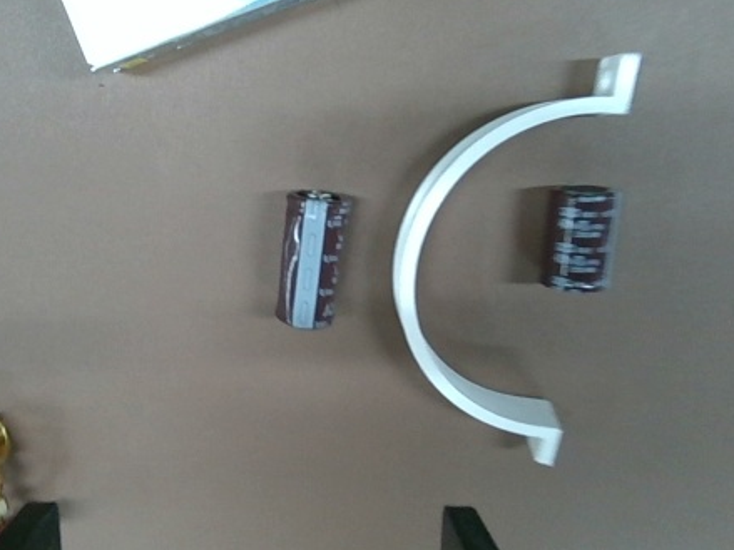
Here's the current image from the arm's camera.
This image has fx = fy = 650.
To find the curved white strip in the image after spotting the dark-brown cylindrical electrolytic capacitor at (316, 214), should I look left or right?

right

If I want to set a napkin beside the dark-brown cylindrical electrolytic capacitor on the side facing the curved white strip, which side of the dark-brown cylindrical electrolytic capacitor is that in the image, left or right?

right

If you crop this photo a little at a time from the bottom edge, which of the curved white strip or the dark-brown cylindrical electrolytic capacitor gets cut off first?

the curved white strip

